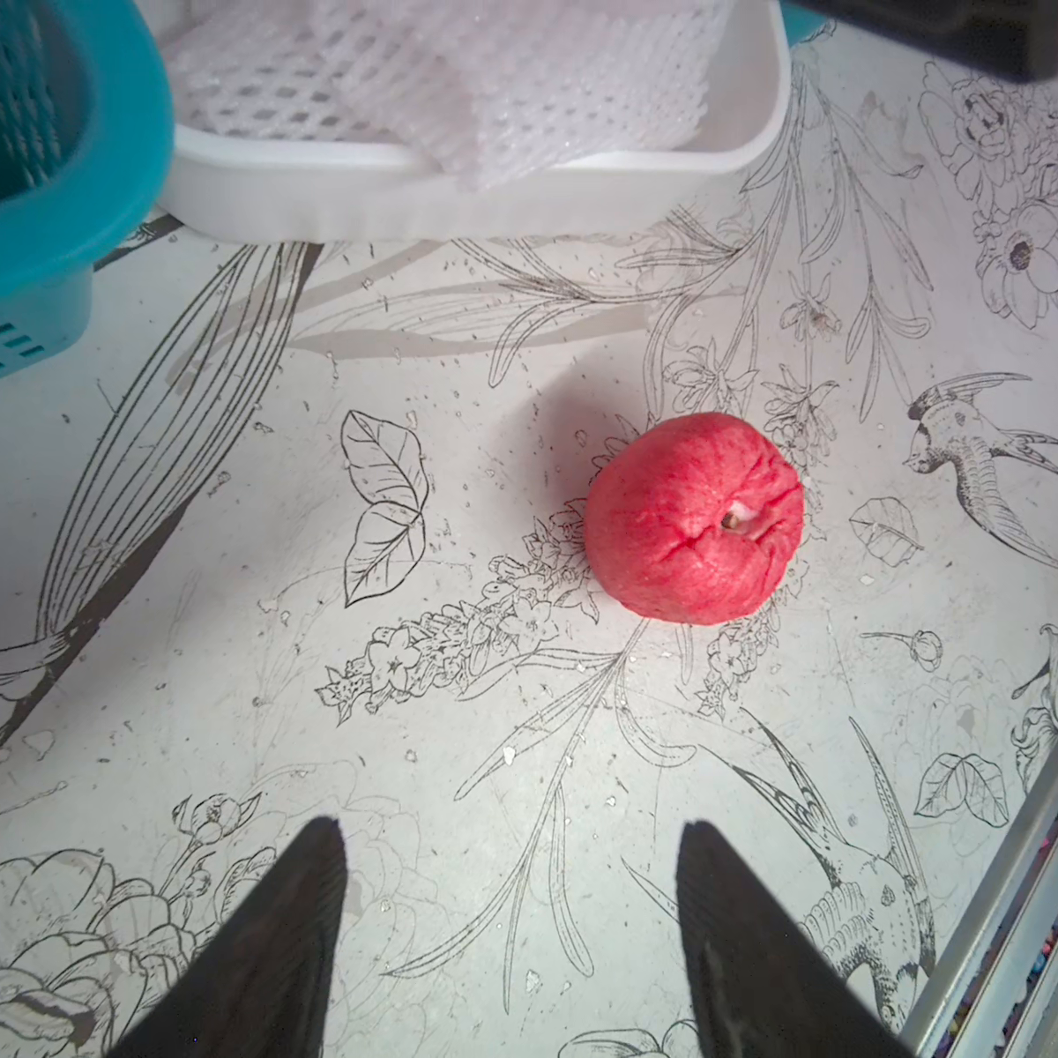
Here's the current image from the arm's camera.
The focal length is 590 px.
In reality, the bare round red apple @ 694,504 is 7 centimetres wide.
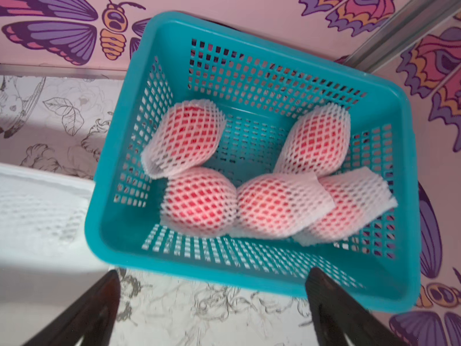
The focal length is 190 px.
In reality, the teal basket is 35 centimetres wide.
